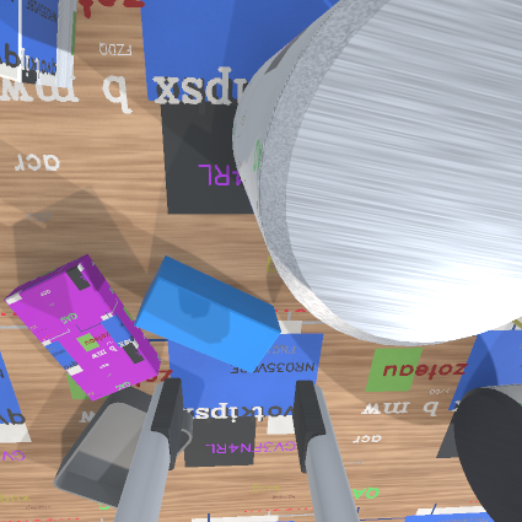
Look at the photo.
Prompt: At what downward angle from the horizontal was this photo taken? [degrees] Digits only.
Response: 66

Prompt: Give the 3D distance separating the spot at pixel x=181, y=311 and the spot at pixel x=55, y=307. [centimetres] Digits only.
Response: 6.4

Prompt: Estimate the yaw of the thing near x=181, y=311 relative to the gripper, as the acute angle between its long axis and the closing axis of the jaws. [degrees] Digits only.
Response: 29

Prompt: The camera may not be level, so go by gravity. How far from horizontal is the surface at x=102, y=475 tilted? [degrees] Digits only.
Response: 1

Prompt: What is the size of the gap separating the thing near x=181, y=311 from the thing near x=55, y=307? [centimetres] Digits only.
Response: 1.1

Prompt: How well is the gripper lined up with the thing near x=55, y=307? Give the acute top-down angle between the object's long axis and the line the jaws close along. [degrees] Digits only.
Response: 66

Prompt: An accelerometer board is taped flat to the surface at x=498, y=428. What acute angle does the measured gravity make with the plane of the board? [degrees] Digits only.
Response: 0

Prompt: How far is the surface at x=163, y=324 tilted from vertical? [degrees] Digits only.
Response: 90

